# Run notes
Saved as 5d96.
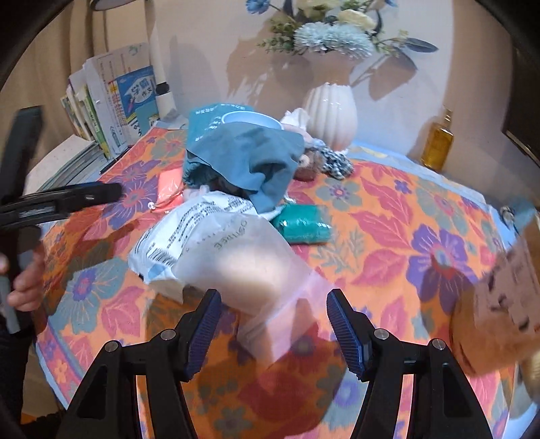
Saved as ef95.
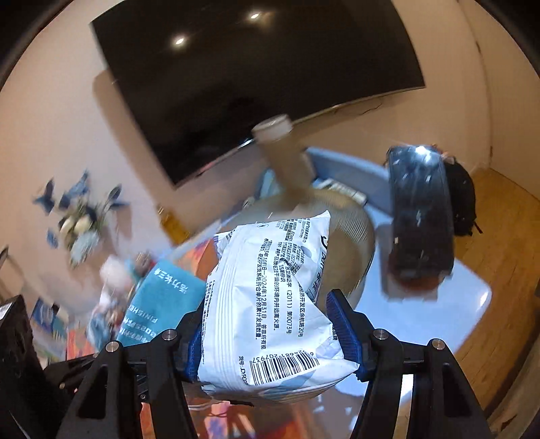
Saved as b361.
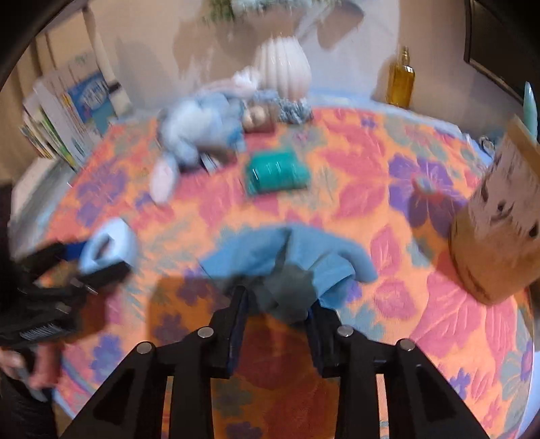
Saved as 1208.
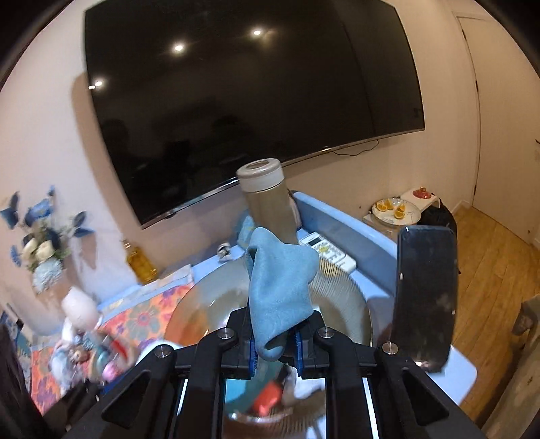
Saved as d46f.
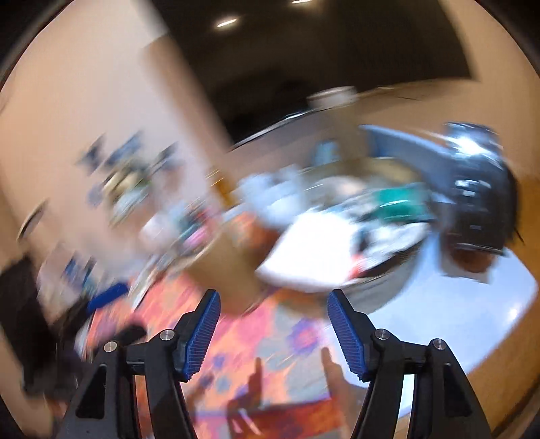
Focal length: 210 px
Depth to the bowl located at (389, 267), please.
20.6 centimeters
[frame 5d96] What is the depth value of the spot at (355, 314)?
8.7 centimeters
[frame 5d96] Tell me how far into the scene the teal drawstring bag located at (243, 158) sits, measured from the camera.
16.3 centimeters
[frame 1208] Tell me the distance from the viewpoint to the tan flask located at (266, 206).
32.1 centimeters
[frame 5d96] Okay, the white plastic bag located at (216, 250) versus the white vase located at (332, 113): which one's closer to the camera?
the white plastic bag
